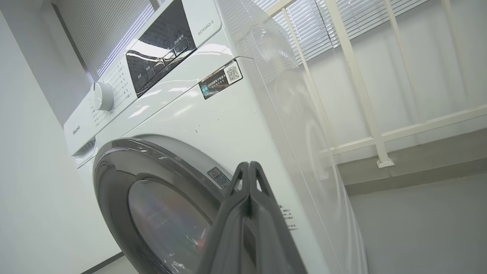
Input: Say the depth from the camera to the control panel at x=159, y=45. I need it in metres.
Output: Around 0.283 m.
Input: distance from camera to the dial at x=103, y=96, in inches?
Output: Roughly 13.5 in from the viewpoint.
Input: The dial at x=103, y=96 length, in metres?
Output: Around 0.052 m, longest side.
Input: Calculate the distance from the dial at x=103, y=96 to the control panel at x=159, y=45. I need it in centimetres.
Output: Close to 15.9 cm.
